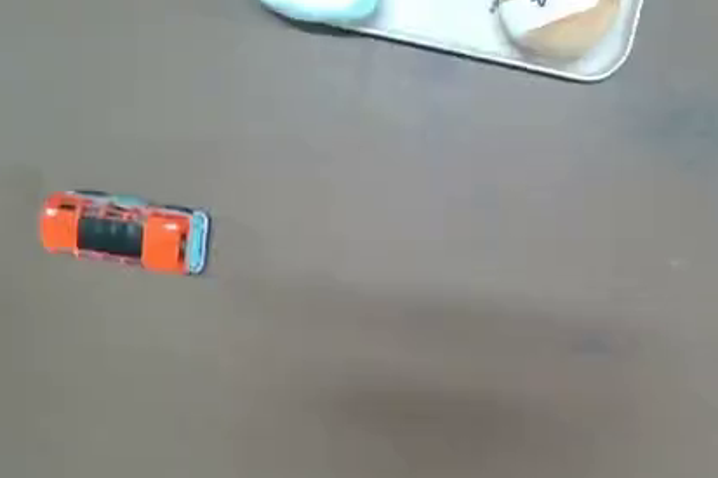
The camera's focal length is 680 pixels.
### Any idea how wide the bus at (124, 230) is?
About 5.0 cm.

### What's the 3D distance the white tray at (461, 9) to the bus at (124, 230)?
About 31.4 cm.

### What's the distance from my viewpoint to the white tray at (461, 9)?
About 53.4 cm.

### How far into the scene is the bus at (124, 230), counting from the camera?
About 50.9 cm.

